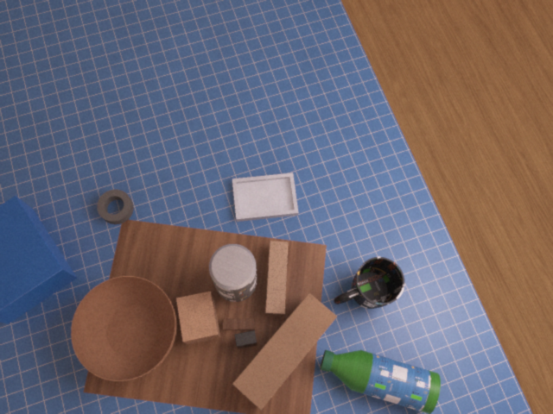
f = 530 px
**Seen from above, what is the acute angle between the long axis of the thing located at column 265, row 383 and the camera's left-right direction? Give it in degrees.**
49 degrees

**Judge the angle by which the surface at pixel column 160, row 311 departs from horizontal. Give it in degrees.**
39 degrees

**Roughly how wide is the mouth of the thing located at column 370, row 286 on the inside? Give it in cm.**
6.7cm

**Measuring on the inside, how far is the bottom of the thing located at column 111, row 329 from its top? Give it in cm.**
5.8cm

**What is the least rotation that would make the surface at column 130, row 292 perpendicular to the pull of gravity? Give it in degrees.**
45 degrees

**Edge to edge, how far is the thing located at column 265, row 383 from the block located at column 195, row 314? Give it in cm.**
6.3cm

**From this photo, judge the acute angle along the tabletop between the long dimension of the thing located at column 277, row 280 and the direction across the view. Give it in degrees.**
87 degrees

